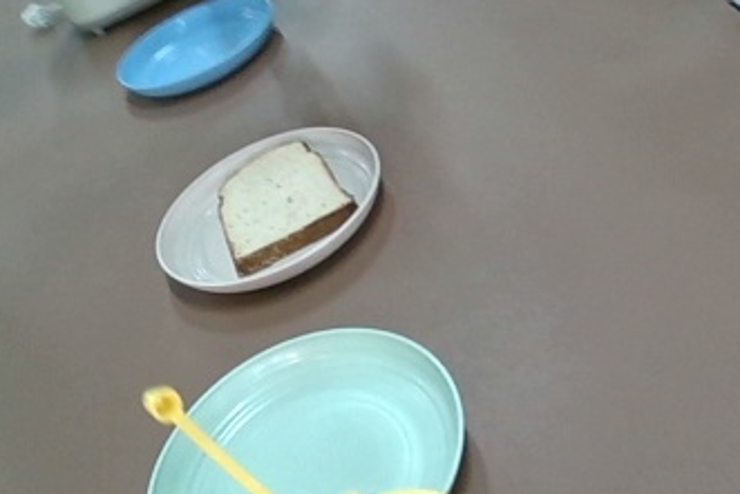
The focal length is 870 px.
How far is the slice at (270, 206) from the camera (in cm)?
71.4
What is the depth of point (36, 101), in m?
1.102
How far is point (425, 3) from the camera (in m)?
0.927
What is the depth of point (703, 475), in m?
0.439
